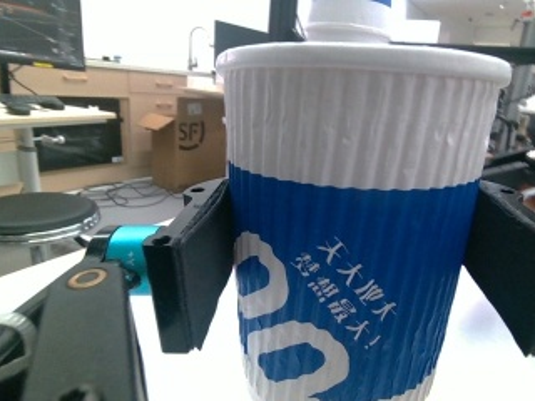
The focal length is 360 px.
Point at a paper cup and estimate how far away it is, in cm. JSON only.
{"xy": [360, 121], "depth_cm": 6.5}
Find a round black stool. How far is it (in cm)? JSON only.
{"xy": [32, 219], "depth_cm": 95.4}
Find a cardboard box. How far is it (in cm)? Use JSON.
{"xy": [188, 134], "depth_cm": 247.7}
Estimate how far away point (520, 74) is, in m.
1.732
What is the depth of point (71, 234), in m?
0.993
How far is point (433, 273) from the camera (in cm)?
8.0
